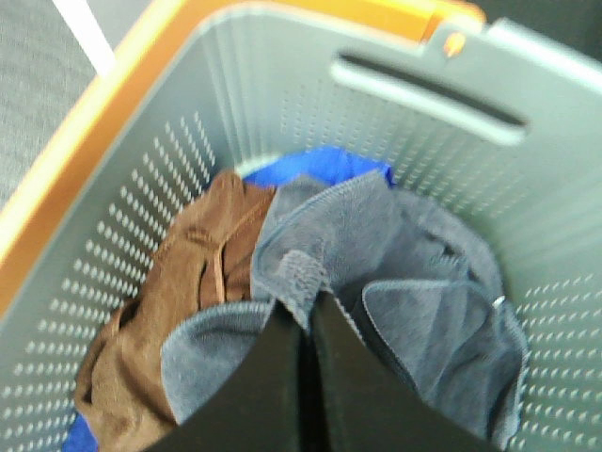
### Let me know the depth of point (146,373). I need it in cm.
27.6 cm

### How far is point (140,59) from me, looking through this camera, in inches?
8.0 in

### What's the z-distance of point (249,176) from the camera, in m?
0.366 m

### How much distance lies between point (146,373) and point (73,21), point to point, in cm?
21.6 cm

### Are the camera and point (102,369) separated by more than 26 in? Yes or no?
No

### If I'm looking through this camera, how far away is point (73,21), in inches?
11.2 in

